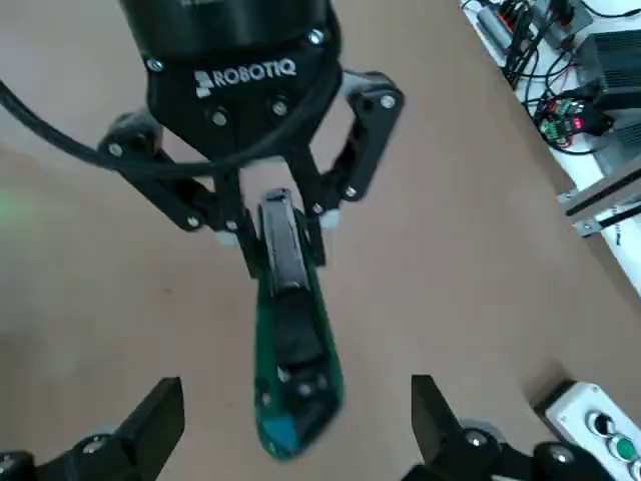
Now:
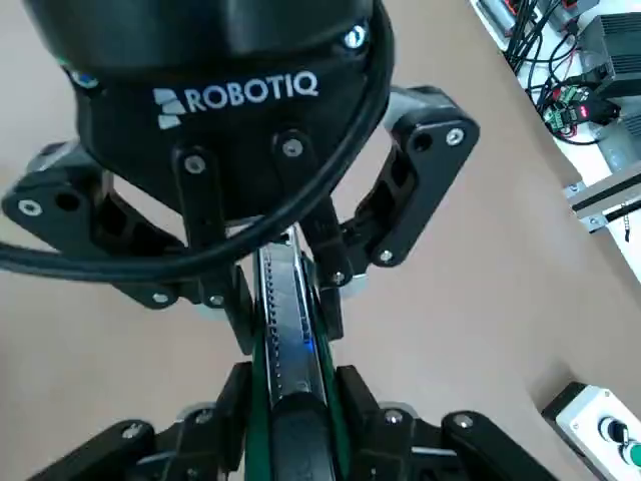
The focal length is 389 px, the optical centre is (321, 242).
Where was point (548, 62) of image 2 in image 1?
[544, 77]
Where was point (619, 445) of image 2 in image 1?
[605, 437]
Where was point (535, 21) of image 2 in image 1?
[531, 39]
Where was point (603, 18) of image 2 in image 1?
[596, 36]
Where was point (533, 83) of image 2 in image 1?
[529, 97]
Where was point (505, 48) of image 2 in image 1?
[503, 64]
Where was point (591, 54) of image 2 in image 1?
[586, 70]
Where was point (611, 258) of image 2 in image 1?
[604, 261]
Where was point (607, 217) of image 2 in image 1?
[601, 224]
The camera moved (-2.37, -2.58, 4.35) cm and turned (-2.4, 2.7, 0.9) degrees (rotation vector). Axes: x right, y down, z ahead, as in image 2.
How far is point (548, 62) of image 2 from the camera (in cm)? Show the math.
In image 1: (544, 77)
Lens distortion: small
Corrected for the turn = (544, 77) rotated by (2.4, -2.7, -0.9) degrees = (521, 59)
Disparity in x = 521 - 548 = -27 px
Pixels from centre = 521 - 321 = 200 px
Depth = (focal length × move right - pixels from centre × move ahead) / disparity = (389 × (-2.37) - 200 × 4.35) / (-27) = (-921.93 - 870) / (-27) = -1791.93 / (-27) = 66.4 cm
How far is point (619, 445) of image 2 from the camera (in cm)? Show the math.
In image 1: (605, 437)
Lens distortion: small
Corrected for the turn = (605, 437) rotated by (2.4, -2.7, -0.9) degrees = (576, 407)
Disparity in x = 576 - 619 = -43 px
Pixels from centre = 576 - 321 = 255 px
Depth = (focal length × move right - pixels from centre × move ahead) / disparity = (389 × (-2.37) - 255 × 4.35) / (-43) = (-921.93 - 1109.25) / (-43) = -2031.18 / (-43) = 47.2 cm
